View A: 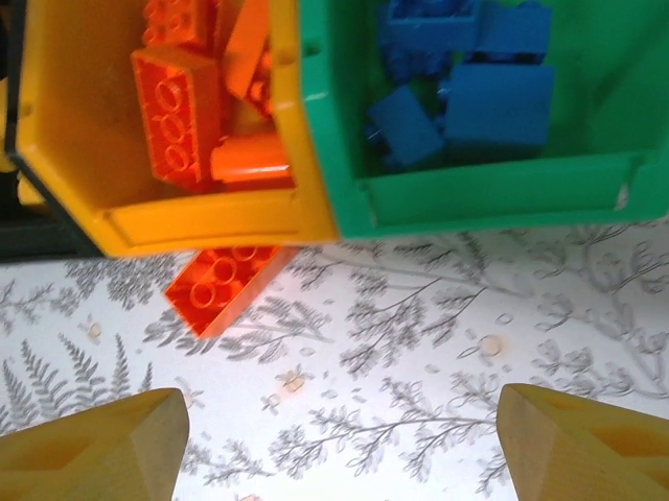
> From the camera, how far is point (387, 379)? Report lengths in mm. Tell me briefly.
The depth is 193 millimetres.
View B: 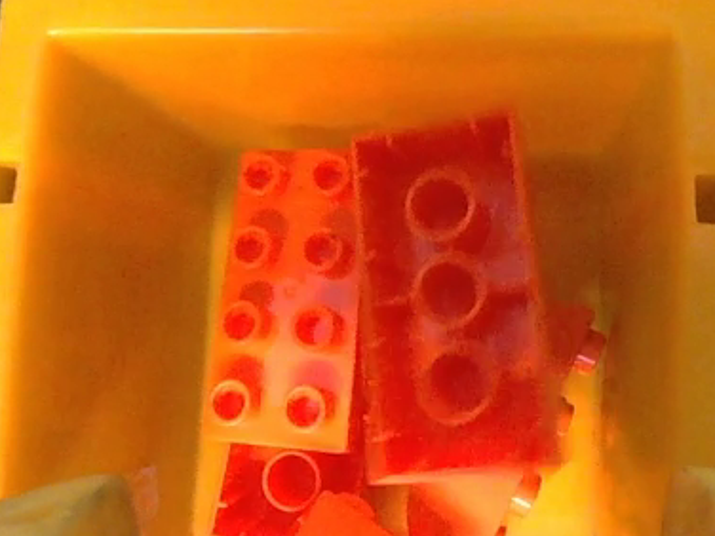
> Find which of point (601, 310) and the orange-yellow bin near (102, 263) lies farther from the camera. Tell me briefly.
Point (601, 310) is deeper.
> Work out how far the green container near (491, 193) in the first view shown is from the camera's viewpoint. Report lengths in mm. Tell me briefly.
About 149 millimetres.
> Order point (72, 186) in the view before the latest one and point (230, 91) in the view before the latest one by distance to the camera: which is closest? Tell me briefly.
That would be point (72, 186) in the view before the latest one.
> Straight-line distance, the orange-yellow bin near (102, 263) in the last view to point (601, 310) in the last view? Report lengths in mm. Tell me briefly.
I'd say 109 millimetres.
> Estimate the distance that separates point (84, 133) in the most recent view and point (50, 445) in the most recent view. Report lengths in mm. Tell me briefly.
Around 55 millimetres.
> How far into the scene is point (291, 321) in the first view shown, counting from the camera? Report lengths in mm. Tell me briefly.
Looks like 209 millimetres.
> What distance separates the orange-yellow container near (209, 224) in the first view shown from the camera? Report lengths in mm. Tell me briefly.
The depth is 181 millimetres.
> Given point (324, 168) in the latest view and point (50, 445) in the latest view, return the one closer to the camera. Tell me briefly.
Pretty sure it's point (50, 445) in the latest view.
